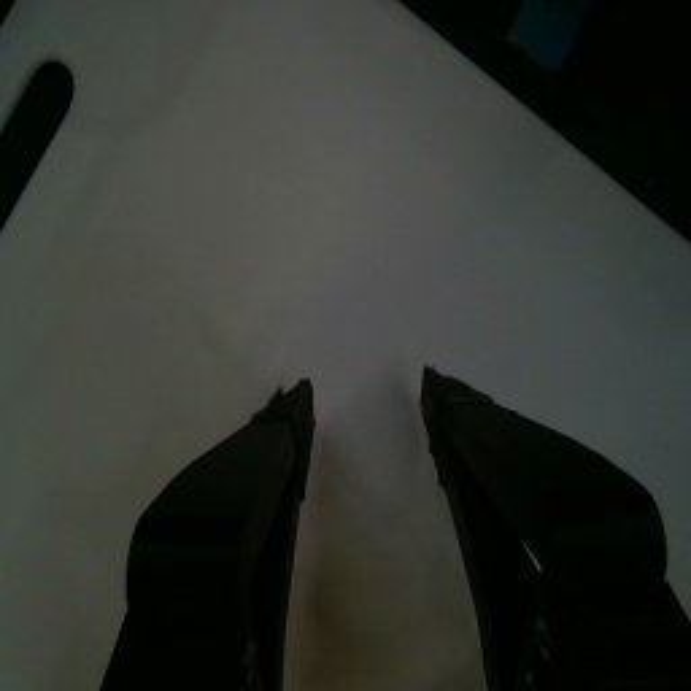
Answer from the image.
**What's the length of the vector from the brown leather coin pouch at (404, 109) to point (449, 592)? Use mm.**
Not visible.

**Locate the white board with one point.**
(406, 217)

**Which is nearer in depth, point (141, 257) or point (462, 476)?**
point (462, 476)

